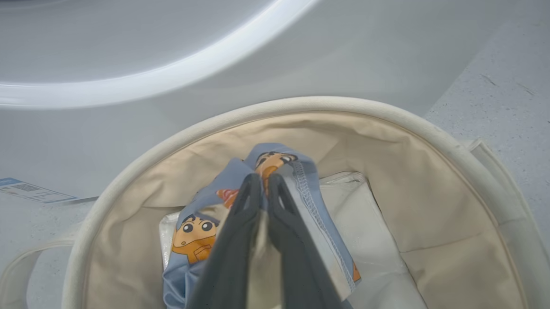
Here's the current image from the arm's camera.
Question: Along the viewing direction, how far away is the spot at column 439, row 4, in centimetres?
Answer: 14.7 cm

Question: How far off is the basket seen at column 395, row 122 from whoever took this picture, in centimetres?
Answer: 18.0 cm

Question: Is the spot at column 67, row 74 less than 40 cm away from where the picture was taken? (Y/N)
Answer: Y

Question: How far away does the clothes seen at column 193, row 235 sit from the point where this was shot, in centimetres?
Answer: 19.6 cm

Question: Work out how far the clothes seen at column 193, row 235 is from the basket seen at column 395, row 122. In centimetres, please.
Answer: 19.0 cm

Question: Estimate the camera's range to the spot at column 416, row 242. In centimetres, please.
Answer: 21.4 cm

